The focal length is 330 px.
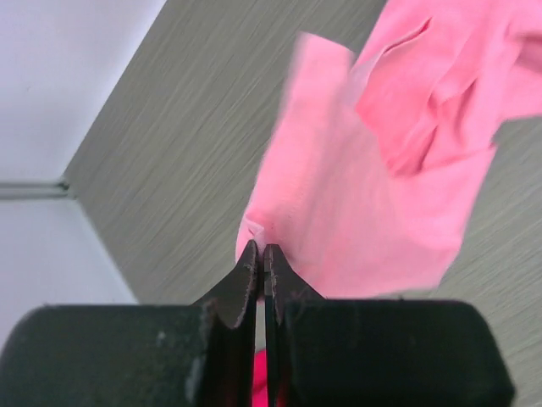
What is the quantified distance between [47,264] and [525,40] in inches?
27.65

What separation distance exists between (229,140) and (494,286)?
0.35m

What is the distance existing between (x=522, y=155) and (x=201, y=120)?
15.04 inches

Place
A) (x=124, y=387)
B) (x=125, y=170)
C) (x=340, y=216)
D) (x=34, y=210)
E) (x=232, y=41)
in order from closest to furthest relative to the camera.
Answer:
(x=124, y=387), (x=340, y=216), (x=232, y=41), (x=125, y=170), (x=34, y=210)

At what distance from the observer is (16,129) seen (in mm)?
531

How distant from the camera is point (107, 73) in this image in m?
0.55

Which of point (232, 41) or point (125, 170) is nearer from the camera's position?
point (232, 41)

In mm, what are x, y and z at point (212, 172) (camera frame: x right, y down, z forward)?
(-85, -47, 473)

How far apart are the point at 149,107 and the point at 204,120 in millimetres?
114

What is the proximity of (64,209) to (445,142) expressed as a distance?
2.214 ft

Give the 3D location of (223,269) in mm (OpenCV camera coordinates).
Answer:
(-68, 91, 473)

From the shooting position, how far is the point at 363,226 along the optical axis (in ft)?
1.06

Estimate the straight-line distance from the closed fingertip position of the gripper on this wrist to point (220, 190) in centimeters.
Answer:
32.8

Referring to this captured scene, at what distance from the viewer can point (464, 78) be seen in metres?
0.30

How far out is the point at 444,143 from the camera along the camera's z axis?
319 millimetres

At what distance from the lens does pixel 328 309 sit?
34 millimetres

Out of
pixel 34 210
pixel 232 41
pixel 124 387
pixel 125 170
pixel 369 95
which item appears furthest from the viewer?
pixel 34 210

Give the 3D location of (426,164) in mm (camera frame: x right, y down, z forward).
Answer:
(152, -40, 325)

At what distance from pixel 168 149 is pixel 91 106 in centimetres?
20.0

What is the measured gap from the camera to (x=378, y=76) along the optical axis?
33.6 centimetres

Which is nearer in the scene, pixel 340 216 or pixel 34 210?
pixel 340 216

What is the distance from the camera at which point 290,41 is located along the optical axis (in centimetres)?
40.6

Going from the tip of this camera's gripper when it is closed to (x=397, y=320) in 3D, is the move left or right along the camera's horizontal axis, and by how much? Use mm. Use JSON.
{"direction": "right", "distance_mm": 16}

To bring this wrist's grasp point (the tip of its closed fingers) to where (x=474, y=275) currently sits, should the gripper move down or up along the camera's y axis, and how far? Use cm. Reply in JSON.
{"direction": "down", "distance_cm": 5.2}

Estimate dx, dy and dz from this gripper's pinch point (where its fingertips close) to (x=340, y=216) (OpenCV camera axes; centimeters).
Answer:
(6.8, -0.8, 16.2)

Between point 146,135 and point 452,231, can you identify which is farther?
point 146,135

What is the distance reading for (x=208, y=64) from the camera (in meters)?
0.47
